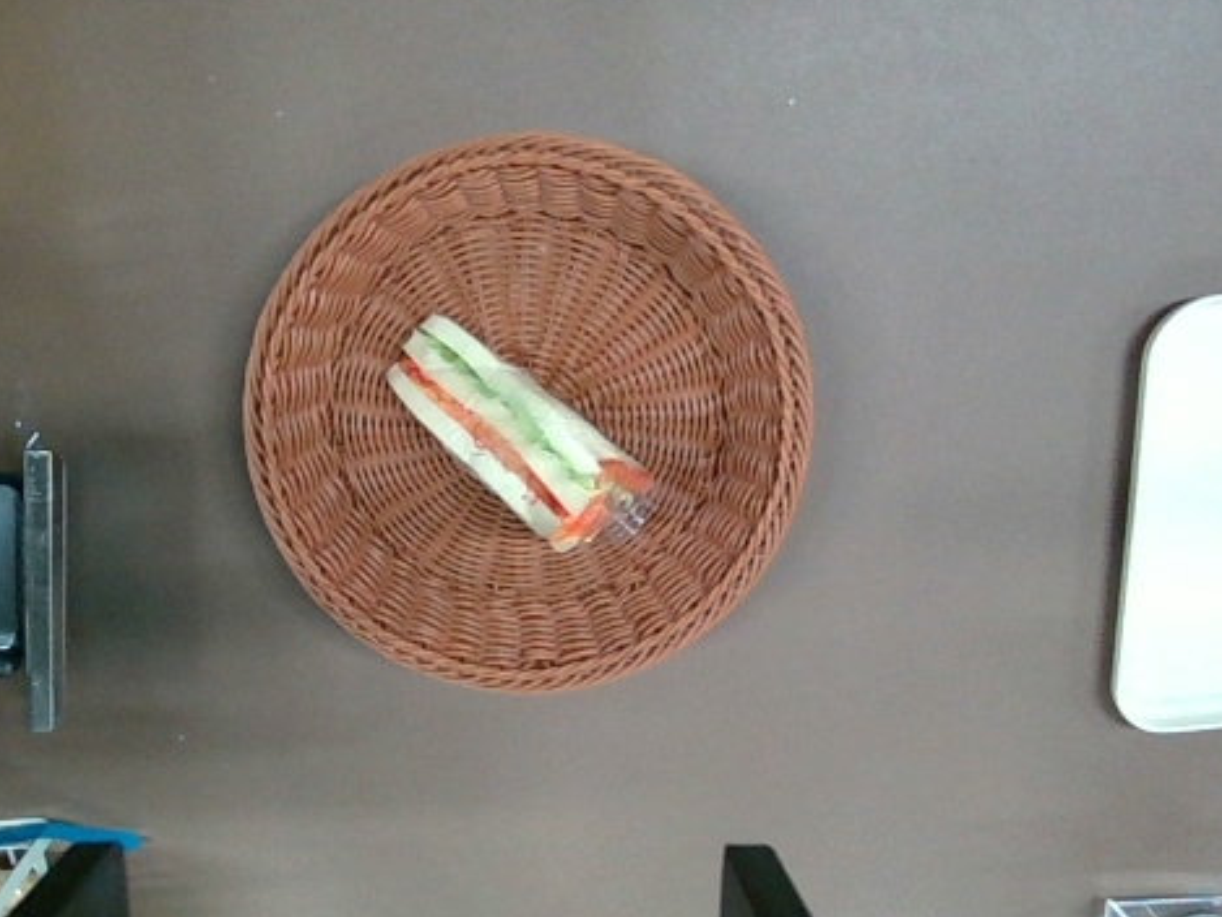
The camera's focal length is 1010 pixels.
to get centred horizontally in the frame, the reddish-brown wicker basket at (347, 553) needs to go right.
The reddish-brown wicker basket at (347, 553) is offset from the sandwich at (525, 433), in the camera's directions, by 98 mm to the left, 58 mm down and 90 mm forward.
